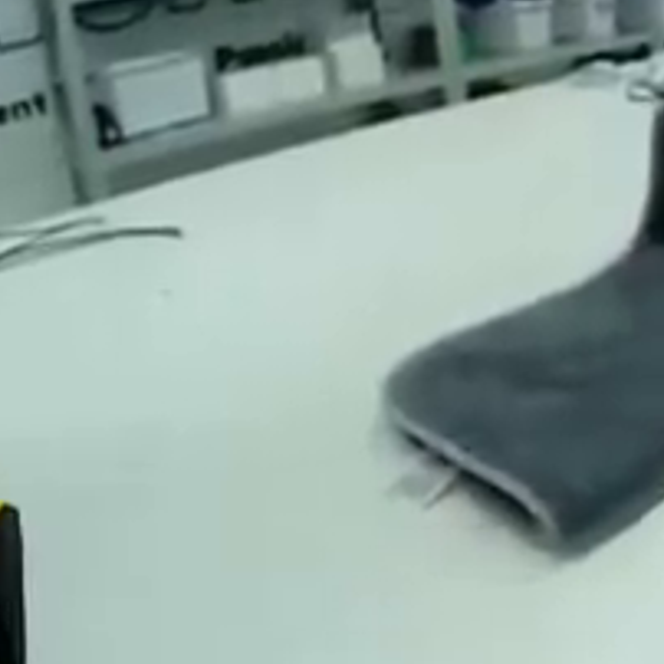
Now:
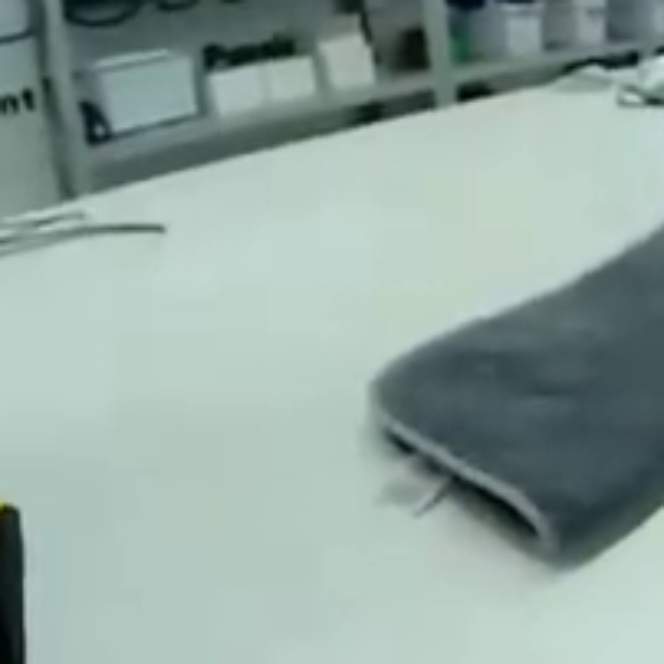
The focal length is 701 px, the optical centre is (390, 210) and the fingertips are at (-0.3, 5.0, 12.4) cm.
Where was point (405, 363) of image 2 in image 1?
[416, 361]
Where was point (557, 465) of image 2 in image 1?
[562, 458]
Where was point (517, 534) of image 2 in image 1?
[522, 526]
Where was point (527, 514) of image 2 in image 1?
[532, 507]
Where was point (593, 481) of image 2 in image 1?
[598, 473]
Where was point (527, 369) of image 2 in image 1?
[535, 365]
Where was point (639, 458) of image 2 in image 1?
[644, 449]
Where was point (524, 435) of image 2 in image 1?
[530, 429]
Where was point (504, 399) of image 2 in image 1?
[512, 394]
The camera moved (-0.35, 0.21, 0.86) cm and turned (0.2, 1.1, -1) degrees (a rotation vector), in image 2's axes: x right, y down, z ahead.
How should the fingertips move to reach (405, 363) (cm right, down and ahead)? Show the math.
Same point in image 1: (416, 361)
Lens distortion: small
Without the rotation = (416, 361) rotated by (-0.2, -1.1, 1) degrees = (400, 364)
Parallax in x = 400 - 405 = -5 px, too small to triangulate
Depth ≈ 37.7 cm
Right of the camera ≈ 0.8 cm
Down from the camera ≈ 8.4 cm
Offset = (right, down, depth) - fingertips = (0.8, 8.4, 37.7) - (-0.3, 5.0, 12.4) = (1.1, 3.4, 25.3) cm
Between the fingers? no
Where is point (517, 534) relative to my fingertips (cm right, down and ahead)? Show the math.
Same point in image 1: (522, 526)
Lens distortion: too large to triangulate
Depth ≈ 27.3 cm
Right of the camera ≈ 5.4 cm
Down from the camera ≈ 13.9 cm
Offset = (right, down, depth) - fingertips = (5.4, 13.9, 27.3) - (-0.3, 5.0, 12.4) = (5.7, 8.9, 14.9) cm
Between the fingers? no
